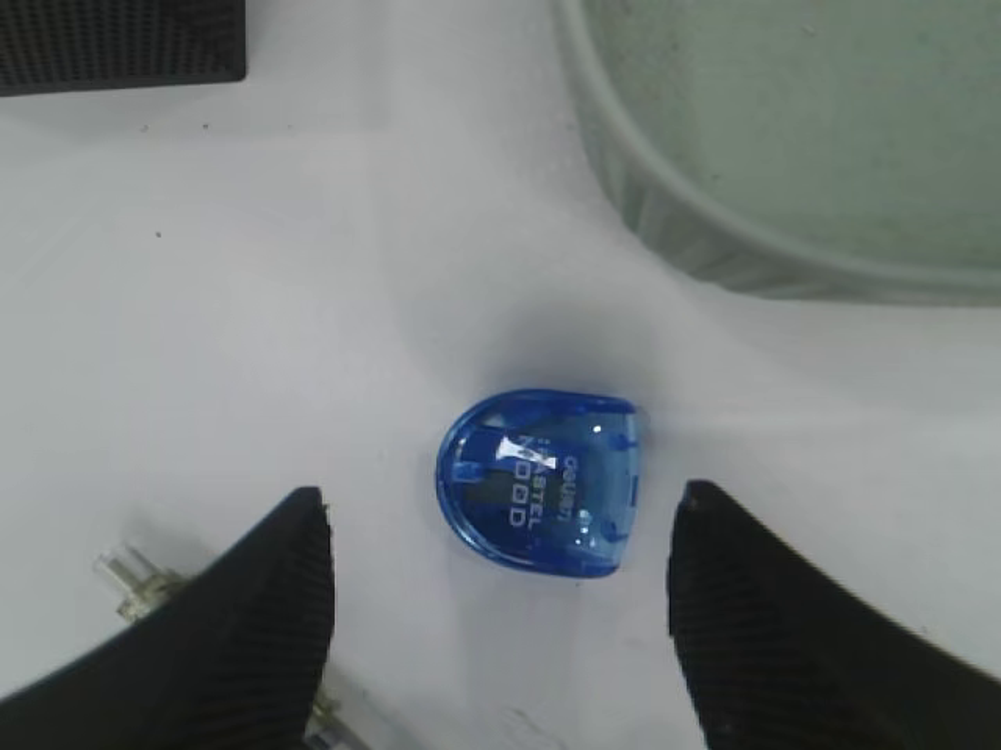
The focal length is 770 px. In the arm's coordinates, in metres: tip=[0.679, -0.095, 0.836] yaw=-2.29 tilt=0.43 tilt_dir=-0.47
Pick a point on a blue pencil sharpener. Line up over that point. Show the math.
Blue pencil sharpener: pixel (537, 477)
Where the gripper would land: (510, 471)
Offset right in the image ≈ 0.005 m
Offset up in the image ≈ -0.001 m
Image right, in the arm's axes = (cos(yaw), sin(yaw)) = (cos(-2.29), sin(-2.29)) = (-0.659, -0.752)
Image up, in the arm's axes = (-sin(yaw), cos(yaw)) = (0.752, -0.659)
Move = offset right * image right + offset up * image up = 0.005 * (-0.659, -0.752) + (-0.001) * (0.752, -0.659) = (-0.004, -0.003) m
Target = tip + move = (0.679, -0.095) + (-0.004, -0.003) = (0.675, -0.098) m
Length of the move = sqrt((-0.004)^2 + (-0.003)^2) = 0.005 m
Lined up to begin with (within 0.02 m)? 0.005 < 0.02, so yes
